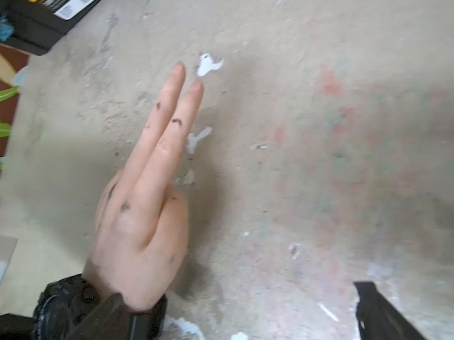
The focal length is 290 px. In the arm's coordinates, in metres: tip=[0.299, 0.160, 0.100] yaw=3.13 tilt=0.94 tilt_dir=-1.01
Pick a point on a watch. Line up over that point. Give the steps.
Watch: pixel (57, 311)
Going straight down, the gripper lands at: (336, 278)
Error right in the picture ≈ -0.146 m
Error up in the picture ≈ -0.022 m
Picture right, in the arm's axes = (cos(yaw), sin(yaw)) = (cos(3.13), sin(3.13)) = (-1.000, 0.012)
Picture up, in the arm's axes = (-sin(yaw), cos(yaw)) = (-0.012, -1.000)
Move = error right · picture right + error up · picture up = -0.146 · (-1.000, 0.012) + (-0.022) · (-0.012, -1.000) = (0.146, 0.020) m
Target = tip + move = (0.299, 0.160) + (0.146, 0.020) = (0.445, 0.180) m
Distance to move = √(0.146² + 0.020²) = 0.147 m
Lined up already (within 0.02 m)? 0.147 ≥ 0.02, so no
